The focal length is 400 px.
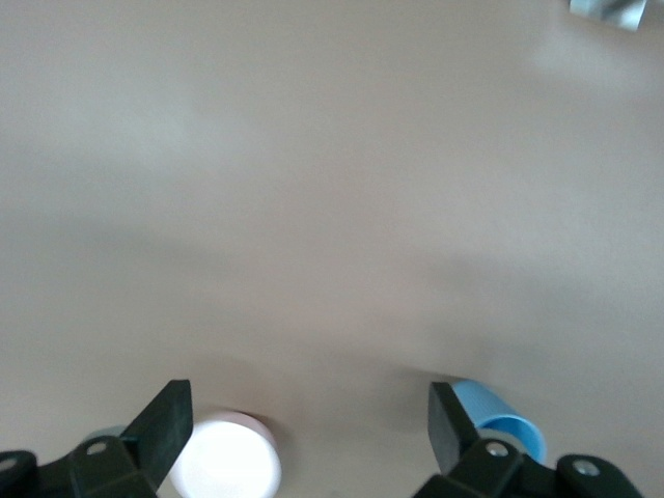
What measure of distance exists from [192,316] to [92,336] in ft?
0.414

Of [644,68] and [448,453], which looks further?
[644,68]

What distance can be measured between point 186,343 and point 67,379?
0.515ft

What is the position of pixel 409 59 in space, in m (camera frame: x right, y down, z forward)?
(0.081, -0.213, 0.440)

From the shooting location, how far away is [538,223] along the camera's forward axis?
1.519ft

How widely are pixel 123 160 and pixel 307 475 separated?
444mm

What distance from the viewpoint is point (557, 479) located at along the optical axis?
97mm

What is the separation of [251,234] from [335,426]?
10.18 inches

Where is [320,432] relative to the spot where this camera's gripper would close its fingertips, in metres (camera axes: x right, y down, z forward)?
(-0.009, 0.161, 0.336)

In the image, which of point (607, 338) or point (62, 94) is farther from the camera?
point (607, 338)

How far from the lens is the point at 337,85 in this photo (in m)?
0.445

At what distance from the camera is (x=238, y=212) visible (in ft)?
1.524

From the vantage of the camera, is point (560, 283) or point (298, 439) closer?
point (560, 283)

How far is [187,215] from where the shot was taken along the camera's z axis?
465mm

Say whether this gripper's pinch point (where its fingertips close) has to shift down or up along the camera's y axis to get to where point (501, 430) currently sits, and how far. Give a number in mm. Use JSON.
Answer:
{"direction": "down", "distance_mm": 122}

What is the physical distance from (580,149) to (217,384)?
0.507 meters

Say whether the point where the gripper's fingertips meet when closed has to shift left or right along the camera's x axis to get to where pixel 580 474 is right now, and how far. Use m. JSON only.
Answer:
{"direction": "right", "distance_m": 0.067}

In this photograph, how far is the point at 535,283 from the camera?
1.549 feet

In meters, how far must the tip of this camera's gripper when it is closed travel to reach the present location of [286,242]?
0.317

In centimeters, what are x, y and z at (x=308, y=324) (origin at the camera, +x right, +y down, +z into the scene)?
(-3.2, 8.5, 48.2)

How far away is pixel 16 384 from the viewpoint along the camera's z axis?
49.4 cm

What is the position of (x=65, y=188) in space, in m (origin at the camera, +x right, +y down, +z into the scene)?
(-0.312, -0.076, 0.462)

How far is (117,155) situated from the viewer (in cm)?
45.6

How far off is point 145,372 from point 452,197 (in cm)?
42.5

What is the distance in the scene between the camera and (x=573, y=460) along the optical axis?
99 mm
